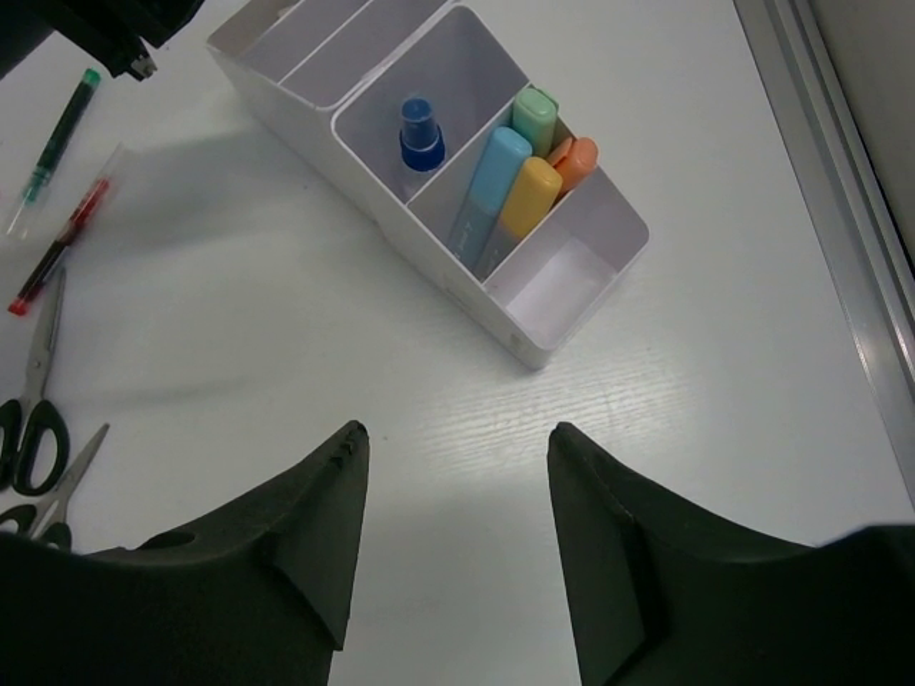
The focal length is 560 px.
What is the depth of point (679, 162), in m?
0.40
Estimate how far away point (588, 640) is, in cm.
9.8
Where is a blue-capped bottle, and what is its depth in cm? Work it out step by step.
Pixel: (423, 150)
Endpoints: (401, 150), (445, 150)
Span in the image = 445 − 401 = 44 px
Actual span ≈ 2.3 cm
Depth = focal length × actual span / span in the image = 560 × 2.3 / 44 = 29.3 cm
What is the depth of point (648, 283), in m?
0.38
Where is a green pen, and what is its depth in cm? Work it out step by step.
Pixel: (33, 193)
Endpoints: (13, 234), (92, 71)
Span in the image = √((92 − 13)² + (234 − 71)²) = 181 px
Actual span ≈ 13.5 cm
Depth = focal length × actual span / span in the image = 560 × 13.5 / 181 = 41.8 cm
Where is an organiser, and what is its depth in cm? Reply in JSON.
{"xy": [325, 70], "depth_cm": 29.8}
